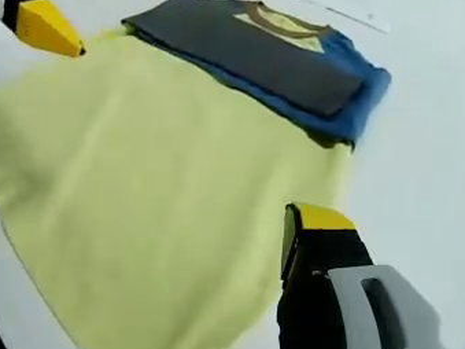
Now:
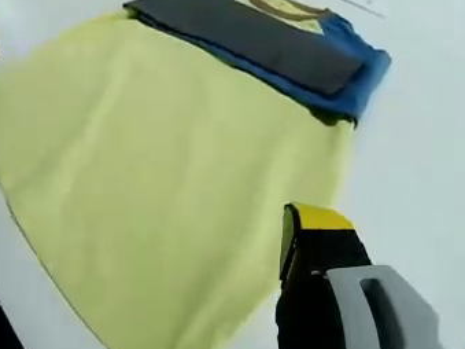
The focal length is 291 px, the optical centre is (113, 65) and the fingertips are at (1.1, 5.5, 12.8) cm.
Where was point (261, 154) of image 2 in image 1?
[257, 174]
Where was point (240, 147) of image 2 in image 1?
[235, 169]
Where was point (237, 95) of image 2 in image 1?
[234, 116]
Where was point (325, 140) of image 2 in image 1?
[323, 161]
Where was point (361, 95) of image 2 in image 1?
[359, 116]
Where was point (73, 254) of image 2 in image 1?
[66, 271]
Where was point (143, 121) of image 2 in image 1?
[138, 141]
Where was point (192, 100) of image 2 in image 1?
[188, 121]
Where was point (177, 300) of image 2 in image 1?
[170, 317]
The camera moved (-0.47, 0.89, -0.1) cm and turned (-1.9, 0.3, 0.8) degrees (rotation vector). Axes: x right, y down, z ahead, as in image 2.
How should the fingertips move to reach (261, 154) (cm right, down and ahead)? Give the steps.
Same point in image 1: (257, 174)
Lens distortion: too large to triangulate
Estimated depth ≈ 18.8 cm
Right of the camera ≈ 10.9 cm
Down from the camera ≈ 6.6 cm
From the fingertips = (right, down, depth) - fingertips = (10.9, 6.6, 18.8) - (1.1, 5.5, 12.8) = (9.8, 1.1, 6.0) cm
Between the fingers? no
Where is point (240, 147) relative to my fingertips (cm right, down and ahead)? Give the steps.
Same point in image 1: (235, 169)
Lens distortion: too large to triangulate
Estimated depth ≈ 19.8 cm
Right of the camera ≈ 9.6 cm
Down from the camera ≈ 6.2 cm
From the fingertips = (right, down, depth) - fingertips = (9.6, 6.2, 19.8) - (1.1, 5.5, 12.8) = (8.5, 0.7, 7.0) cm
Between the fingers? no
